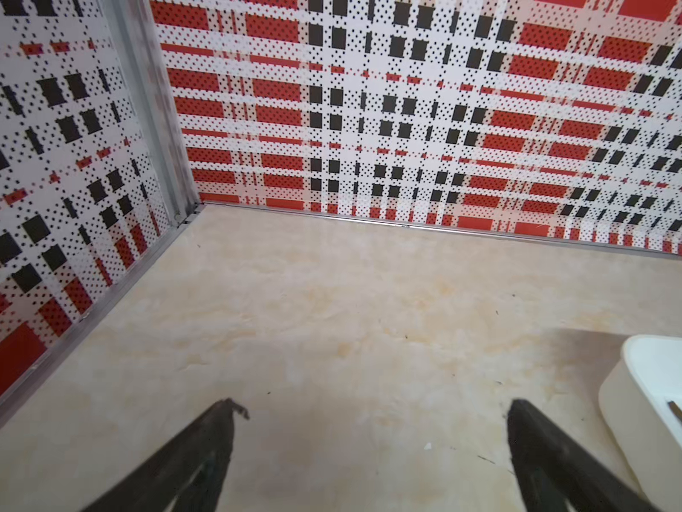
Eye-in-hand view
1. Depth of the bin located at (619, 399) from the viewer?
Approximately 242 mm
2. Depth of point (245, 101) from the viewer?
Approximately 453 mm
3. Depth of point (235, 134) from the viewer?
Approximately 485 mm
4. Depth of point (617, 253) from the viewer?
Approximately 498 mm
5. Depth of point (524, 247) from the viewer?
Approximately 475 mm
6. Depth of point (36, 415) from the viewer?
Approximately 263 mm
